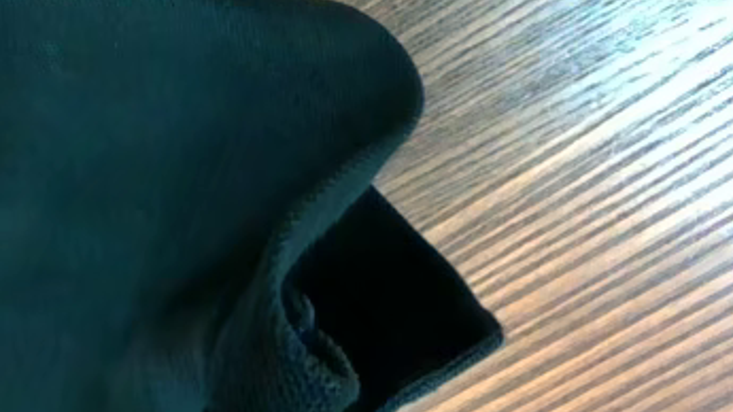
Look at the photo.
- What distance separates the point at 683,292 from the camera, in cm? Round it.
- 19 cm.
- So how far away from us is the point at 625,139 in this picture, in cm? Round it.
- 17 cm or so.
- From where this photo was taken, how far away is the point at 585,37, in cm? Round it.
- Roughly 16 cm from the viewpoint.
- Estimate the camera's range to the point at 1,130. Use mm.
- It's 135 mm away.
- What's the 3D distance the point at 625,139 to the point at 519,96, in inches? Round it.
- I get 1 in.
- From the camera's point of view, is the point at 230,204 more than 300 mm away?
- no
